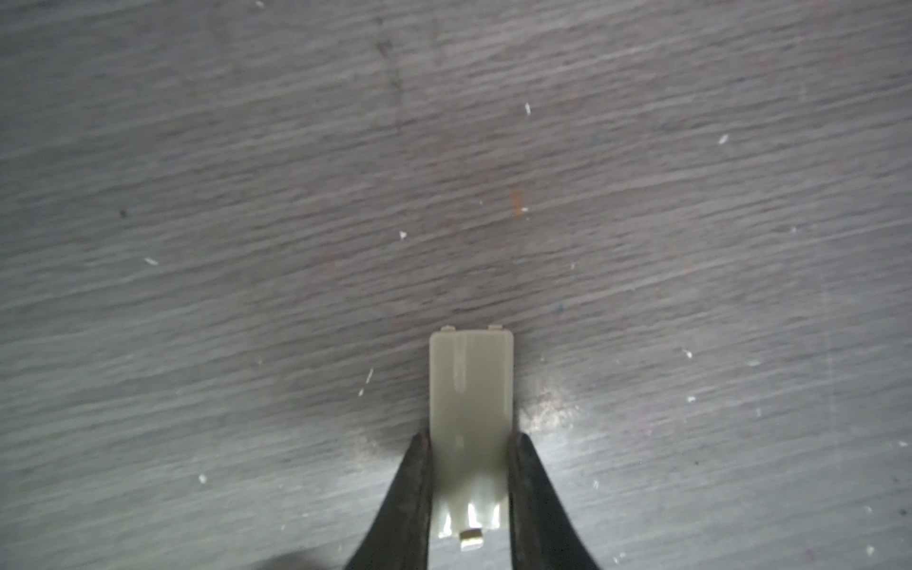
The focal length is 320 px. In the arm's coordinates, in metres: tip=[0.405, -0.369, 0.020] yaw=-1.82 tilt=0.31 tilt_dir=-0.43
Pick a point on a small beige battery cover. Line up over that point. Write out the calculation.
Small beige battery cover: pixel (471, 394)
Going straight down, the gripper lands at: (464, 456)
Error right in the image ~ 0.002 m
Error up in the image ~ 0.020 m
Image right, in the arm's axes = (cos(yaw), sin(yaw)) = (cos(-1.82), sin(-1.82)) = (-0.247, -0.969)
Image up, in the arm's axes = (-sin(yaw), cos(yaw)) = (0.969, -0.247)
Move = error right * image right + error up * image up = 0.002 * (-0.247, -0.969) + 0.020 * (0.969, -0.247) = (0.019, -0.007) m
New position = tip + move = (0.405, -0.369) + (0.019, -0.007) = (0.424, -0.376) m
Length of the move = sqrt(0.019**2 + (-0.007)**2) = 0.02025 m
Already lined up (within 0.02 m)? 0.02025 >= 0.02, so no
